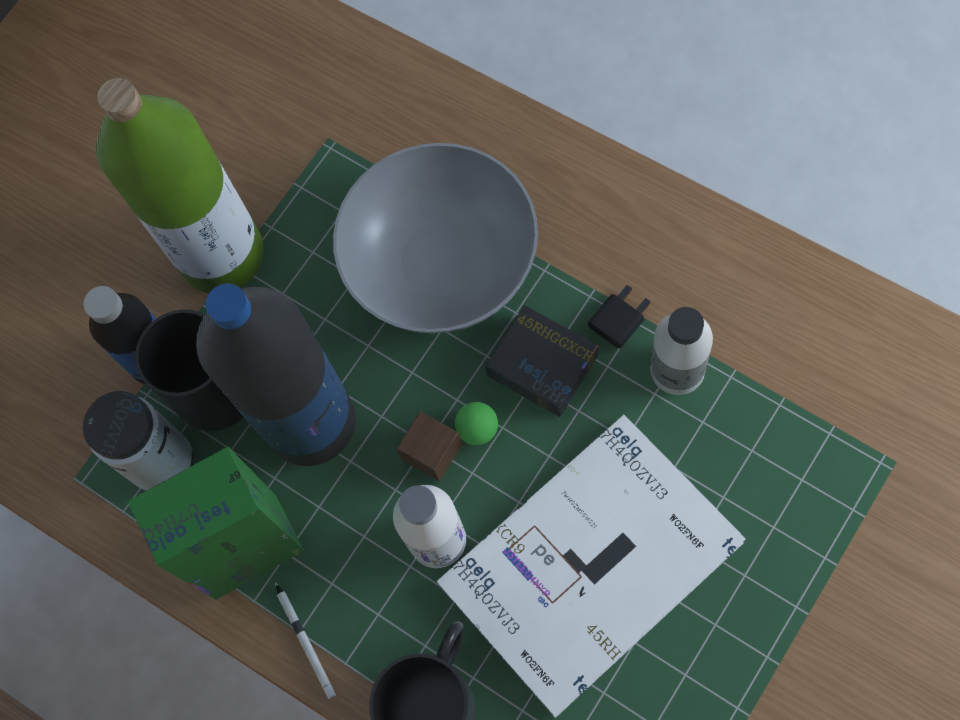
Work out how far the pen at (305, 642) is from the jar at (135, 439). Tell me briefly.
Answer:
Straight-line distance, the pen at (305, 642) to the jar at (135, 439): 24 cm.
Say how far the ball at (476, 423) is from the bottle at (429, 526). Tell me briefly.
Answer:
Going straight from the ball at (476, 423) to the bottle at (429, 526) covers 15 cm.
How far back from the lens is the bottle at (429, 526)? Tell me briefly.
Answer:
The camera sees the bottle at (429, 526) at a depth of 111 cm.
